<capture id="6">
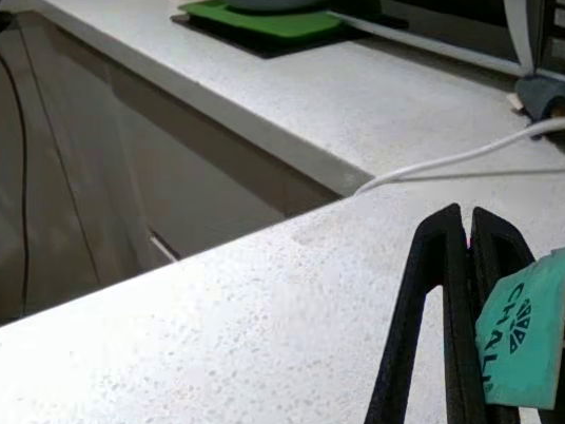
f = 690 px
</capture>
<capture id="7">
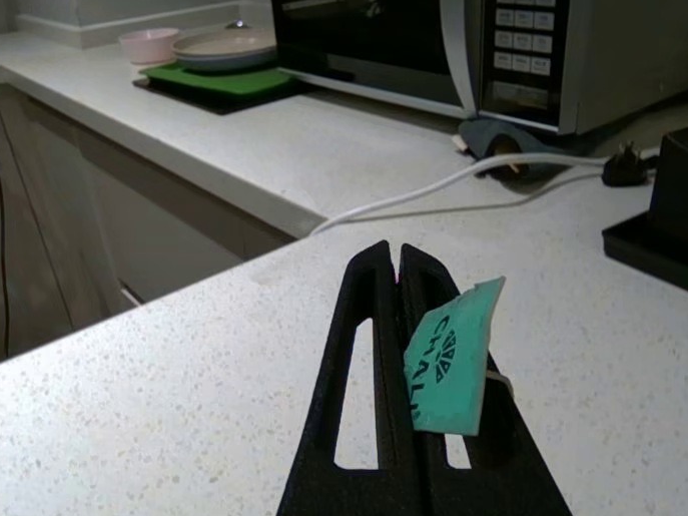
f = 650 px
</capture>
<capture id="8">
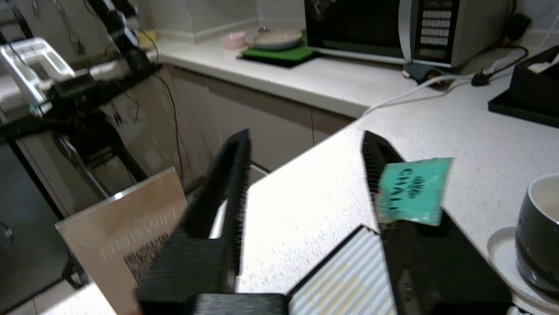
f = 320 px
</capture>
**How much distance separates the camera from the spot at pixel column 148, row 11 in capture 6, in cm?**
121.9

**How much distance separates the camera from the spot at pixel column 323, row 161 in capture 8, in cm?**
55.6

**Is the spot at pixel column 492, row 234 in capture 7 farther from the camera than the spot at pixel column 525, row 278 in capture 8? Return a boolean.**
True

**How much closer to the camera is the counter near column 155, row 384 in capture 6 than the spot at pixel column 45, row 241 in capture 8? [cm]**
99.7

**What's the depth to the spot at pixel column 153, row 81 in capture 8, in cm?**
147.7

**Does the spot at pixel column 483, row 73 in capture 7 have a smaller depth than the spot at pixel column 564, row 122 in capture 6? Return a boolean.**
False

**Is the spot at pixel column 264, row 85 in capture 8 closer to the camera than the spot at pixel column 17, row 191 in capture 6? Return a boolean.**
True

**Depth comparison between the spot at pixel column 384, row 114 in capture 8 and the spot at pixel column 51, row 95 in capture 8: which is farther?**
spot at pixel column 51, row 95 in capture 8

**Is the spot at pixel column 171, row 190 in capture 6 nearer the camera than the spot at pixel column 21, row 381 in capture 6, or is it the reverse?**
spot at pixel column 21, row 381 in capture 6

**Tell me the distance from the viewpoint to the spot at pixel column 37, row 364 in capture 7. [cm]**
41.9

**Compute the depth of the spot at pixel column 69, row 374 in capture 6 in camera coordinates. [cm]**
40.1

